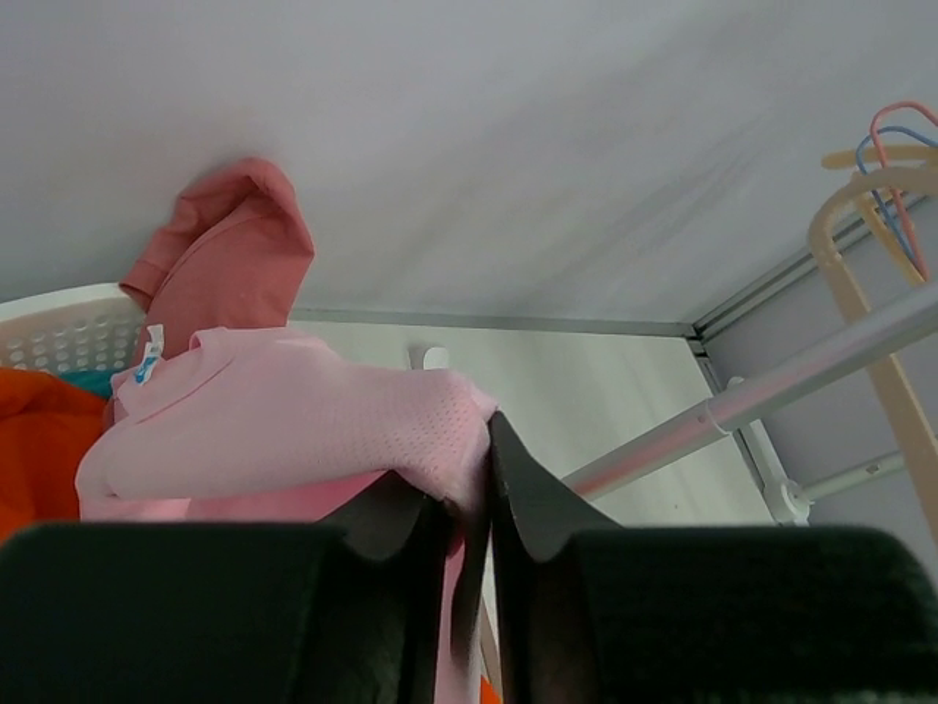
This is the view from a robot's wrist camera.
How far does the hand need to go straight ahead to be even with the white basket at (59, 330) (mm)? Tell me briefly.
Roughly 155 mm.

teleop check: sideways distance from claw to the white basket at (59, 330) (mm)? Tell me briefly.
Estimate: 254 mm left.

